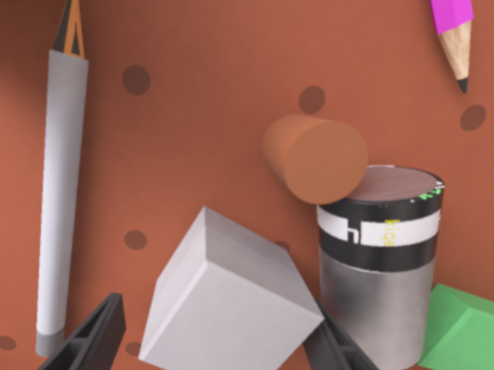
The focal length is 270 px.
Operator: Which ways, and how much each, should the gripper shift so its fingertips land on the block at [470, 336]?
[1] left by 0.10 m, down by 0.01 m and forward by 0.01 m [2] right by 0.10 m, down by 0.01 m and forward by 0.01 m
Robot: [2] right by 0.10 m, down by 0.01 m and forward by 0.01 m
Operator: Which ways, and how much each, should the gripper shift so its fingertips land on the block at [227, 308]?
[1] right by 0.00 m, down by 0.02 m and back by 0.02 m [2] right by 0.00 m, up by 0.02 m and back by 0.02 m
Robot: [2] right by 0.00 m, up by 0.02 m and back by 0.02 m
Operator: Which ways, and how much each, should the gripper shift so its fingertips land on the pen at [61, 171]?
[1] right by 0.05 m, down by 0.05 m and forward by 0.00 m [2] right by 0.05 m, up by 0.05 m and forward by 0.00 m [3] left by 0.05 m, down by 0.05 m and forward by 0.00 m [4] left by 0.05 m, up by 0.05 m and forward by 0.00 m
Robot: [4] left by 0.05 m, up by 0.05 m and forward by 0.00 m
